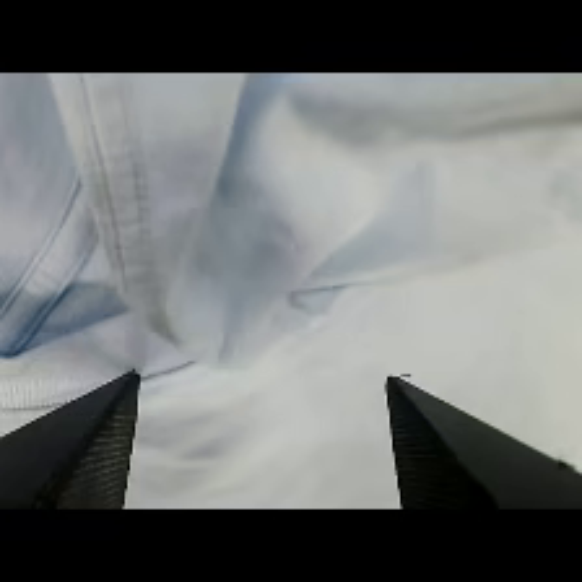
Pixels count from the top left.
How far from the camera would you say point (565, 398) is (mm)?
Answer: Approximately 298 millimetres.
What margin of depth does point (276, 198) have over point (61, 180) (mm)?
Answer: Approximately 24 millimetres.
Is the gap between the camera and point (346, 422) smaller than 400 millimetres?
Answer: Yes.
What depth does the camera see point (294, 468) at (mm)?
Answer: Approximately 255 millimetres.
